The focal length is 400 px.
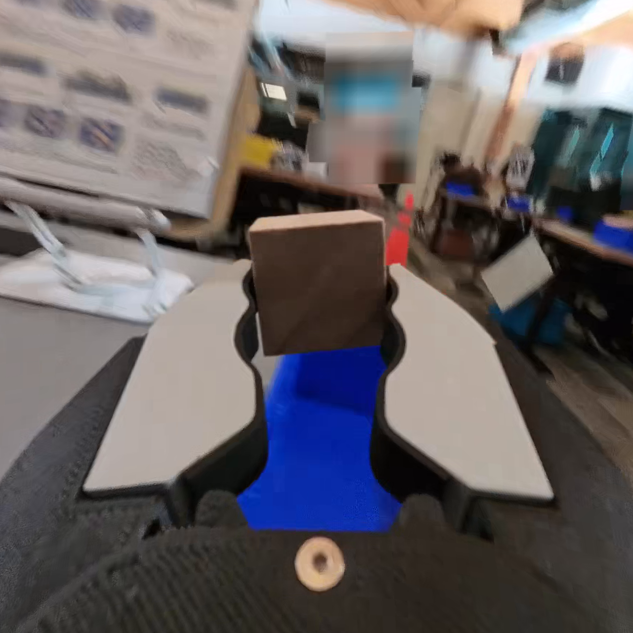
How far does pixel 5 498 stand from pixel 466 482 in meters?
0.07

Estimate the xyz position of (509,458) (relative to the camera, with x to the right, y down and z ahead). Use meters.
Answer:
(0.033, 0.024, 0.070)

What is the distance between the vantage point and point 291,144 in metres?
2.50

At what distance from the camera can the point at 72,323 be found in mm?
462

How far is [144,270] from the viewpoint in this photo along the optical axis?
24.44 inches

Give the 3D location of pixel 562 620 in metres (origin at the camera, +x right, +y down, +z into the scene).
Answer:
(0.028, 0.035, 0.048)

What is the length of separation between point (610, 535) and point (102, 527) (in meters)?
0.07

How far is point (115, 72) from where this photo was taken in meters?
0.43

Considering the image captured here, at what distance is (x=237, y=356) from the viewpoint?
9.0cm

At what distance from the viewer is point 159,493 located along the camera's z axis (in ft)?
0.21

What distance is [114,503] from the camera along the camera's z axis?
0.208 feet

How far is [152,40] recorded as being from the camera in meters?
0.44

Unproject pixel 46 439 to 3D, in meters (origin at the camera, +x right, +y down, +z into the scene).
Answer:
(-0.047, 0.021, 0.072)

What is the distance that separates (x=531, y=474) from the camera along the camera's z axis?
0.07 m
